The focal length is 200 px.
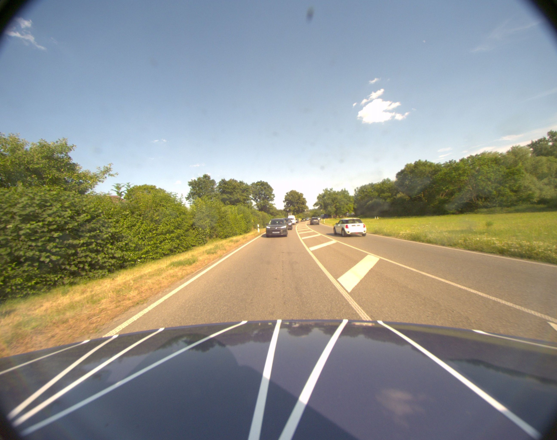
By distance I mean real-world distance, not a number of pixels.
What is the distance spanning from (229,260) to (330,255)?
4.34 m

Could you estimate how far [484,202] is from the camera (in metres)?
44.1

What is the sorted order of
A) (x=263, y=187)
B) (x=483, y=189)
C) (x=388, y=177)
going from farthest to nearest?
(x=388, y=177) > (x=263, y=187) > (x=483, y=189)

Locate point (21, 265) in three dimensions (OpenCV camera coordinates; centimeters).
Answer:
(-576, 97, 437)

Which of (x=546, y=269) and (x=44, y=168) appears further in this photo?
(x=44, y=168)

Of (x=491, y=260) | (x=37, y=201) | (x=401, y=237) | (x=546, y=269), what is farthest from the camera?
(x=401, y=237)

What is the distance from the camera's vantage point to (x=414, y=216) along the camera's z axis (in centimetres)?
5628

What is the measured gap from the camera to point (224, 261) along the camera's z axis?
26.7 feet

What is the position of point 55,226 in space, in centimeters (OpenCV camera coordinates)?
(-559, 10, 488)

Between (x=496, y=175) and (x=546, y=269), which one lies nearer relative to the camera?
(x=546, y=269)

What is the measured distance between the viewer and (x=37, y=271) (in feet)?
15.5

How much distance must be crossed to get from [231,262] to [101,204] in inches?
208

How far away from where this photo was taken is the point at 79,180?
26.2 feet

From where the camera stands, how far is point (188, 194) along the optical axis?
201 ft

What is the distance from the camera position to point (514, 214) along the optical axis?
30.1 meters

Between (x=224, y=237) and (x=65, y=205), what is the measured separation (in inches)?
434

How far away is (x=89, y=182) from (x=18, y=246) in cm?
498

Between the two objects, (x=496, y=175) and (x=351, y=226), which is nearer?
(x=351, y=226)

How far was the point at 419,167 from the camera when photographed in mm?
66471

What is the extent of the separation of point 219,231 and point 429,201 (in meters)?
63.7

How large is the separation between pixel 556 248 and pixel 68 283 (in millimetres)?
15003

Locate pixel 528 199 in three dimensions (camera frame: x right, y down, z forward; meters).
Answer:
(50.88, -4.67, 39.96)

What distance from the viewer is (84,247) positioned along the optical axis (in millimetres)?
5427
